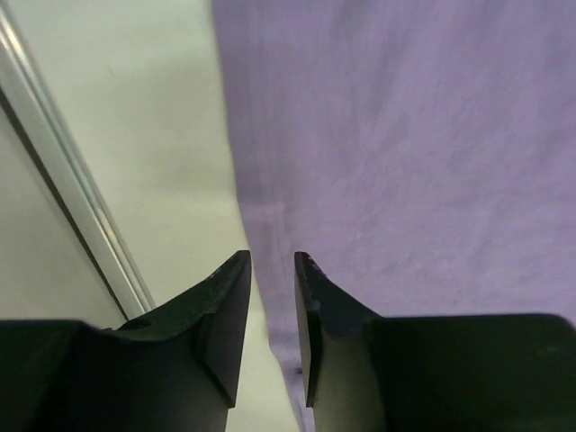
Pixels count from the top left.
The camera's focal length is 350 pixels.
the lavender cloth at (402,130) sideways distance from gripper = right: 5.9 cm
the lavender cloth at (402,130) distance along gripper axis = 4.9 cm
